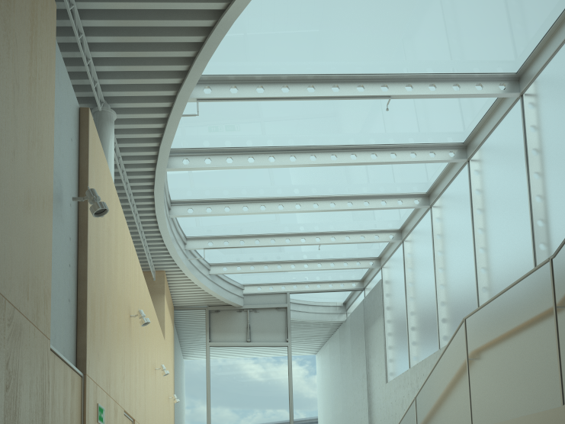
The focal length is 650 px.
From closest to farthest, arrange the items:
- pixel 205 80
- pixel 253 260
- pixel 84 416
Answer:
pixel 84 416
pixel 205 80
pixel 253 260

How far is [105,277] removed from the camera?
5.73m

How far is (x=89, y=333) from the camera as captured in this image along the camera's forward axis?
15.8 feet

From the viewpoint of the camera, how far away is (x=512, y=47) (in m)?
8.19

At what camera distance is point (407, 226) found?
42.8ft

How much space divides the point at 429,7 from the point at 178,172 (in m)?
4.45

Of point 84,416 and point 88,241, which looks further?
point 88,241

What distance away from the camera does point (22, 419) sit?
2.99 m

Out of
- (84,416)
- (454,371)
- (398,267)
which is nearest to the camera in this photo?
(84,416)

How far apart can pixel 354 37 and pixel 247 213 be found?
4.29 meters

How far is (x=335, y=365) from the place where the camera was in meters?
15.6

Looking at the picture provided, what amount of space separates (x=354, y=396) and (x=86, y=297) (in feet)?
38.1

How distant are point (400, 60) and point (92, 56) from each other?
11.3ft

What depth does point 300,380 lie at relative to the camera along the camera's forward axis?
15.4 metres

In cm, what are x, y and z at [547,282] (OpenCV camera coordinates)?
(179, 46, 439)

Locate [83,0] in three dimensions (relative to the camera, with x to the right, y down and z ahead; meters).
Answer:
(-1.64, -1.66, 6.18)

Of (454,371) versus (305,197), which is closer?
(454,371)

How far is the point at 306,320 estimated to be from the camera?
52.5 feet

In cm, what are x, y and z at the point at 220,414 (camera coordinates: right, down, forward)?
(-150, 467, 1484)

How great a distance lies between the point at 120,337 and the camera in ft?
21.0

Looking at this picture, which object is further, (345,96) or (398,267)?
(398,267)

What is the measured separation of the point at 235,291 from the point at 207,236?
322 centimetres

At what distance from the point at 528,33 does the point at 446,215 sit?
11.8 ft
